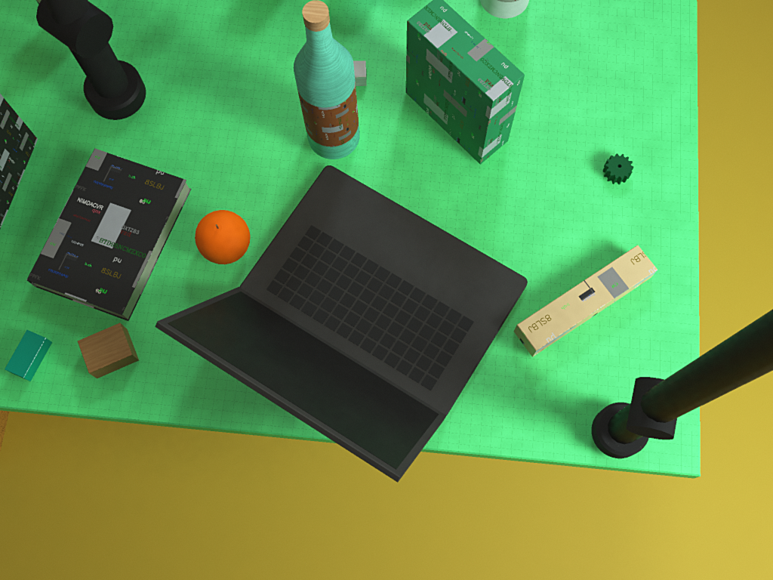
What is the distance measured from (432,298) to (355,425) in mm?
253

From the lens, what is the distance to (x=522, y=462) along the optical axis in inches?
79.22

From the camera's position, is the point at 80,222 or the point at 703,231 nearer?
the point at 80,222

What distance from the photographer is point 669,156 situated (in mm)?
1281

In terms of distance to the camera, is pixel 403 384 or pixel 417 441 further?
pixel 403 384

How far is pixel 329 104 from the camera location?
1137 mm

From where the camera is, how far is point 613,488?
6.536ft

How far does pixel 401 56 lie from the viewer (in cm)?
133.7

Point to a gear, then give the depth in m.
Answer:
[617, 168], 1.254 m

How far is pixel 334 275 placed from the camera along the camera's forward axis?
121.9 cm

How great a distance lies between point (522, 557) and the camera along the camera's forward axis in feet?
6.40

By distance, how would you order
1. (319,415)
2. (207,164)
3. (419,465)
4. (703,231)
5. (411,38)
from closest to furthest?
1. (319,415)
2. (411,38)
3. (207,164)
4. (419,465)
5. (703,231)

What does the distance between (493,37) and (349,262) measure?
1.380 feet

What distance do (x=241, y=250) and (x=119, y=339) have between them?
19.8 centimetres

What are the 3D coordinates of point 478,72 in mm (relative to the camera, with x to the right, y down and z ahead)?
(115, -273, 1120)

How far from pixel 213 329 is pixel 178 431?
104.6 cm

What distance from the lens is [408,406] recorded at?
3.709 ft

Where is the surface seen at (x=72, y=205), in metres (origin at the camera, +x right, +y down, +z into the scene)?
(-0.435, -0.118, 1.236)
